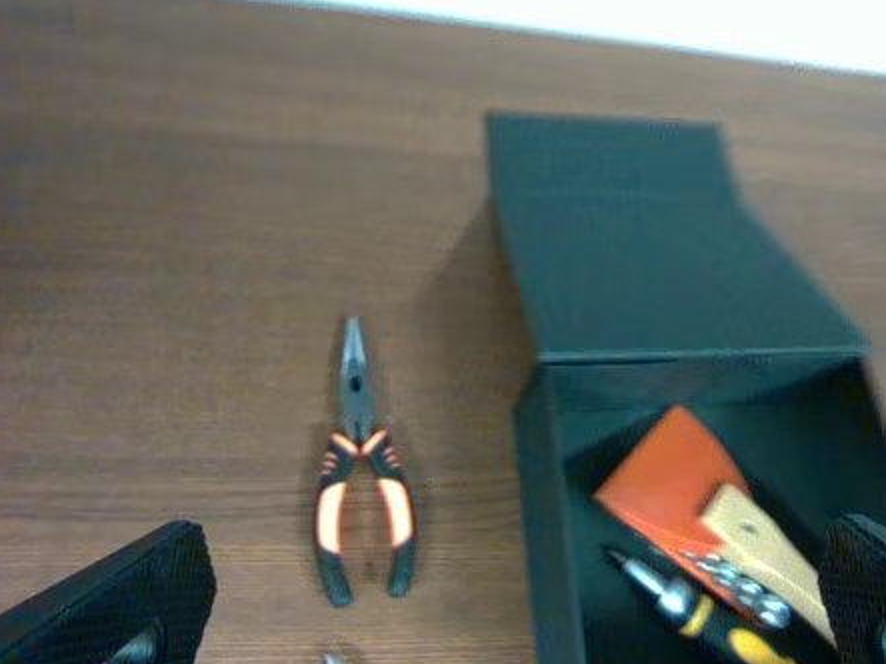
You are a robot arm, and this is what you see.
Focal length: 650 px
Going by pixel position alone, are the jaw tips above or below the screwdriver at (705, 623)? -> Above.
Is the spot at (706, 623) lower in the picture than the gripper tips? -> Yes.
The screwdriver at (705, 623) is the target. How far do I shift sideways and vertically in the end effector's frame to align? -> Right: 4.0in; down: 9.0in.
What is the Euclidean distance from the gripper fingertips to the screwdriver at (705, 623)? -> Approx. 12.0in.
